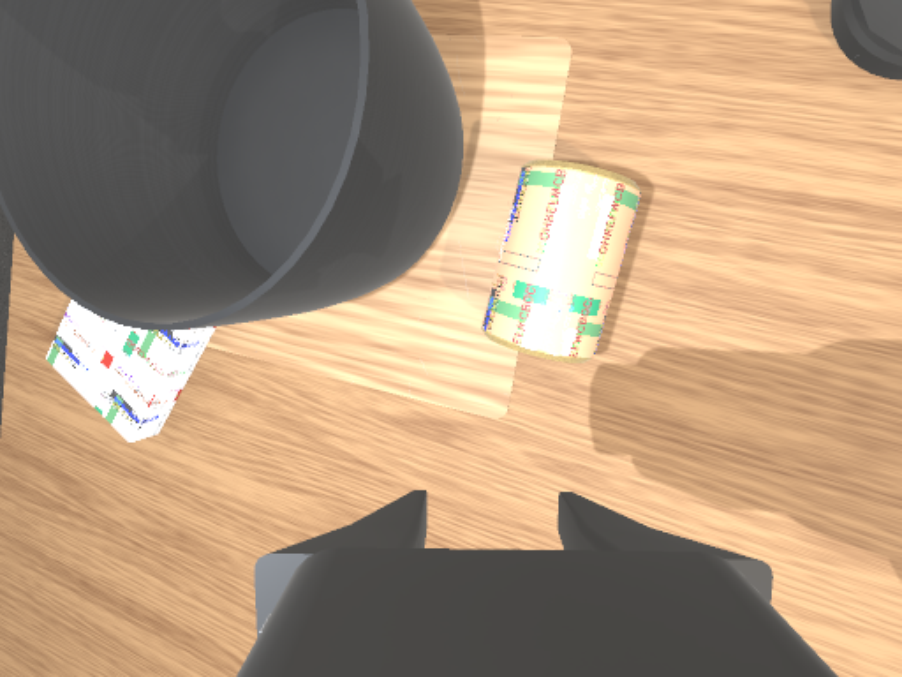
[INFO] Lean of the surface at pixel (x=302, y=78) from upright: 90 degrees
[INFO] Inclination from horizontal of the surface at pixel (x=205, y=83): 81 degrees
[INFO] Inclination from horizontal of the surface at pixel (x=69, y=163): 89 degrees
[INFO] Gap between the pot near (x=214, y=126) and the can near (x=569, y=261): 45mm
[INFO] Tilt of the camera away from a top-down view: 20 degrees
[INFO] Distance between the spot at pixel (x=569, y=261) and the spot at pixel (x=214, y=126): 327mm
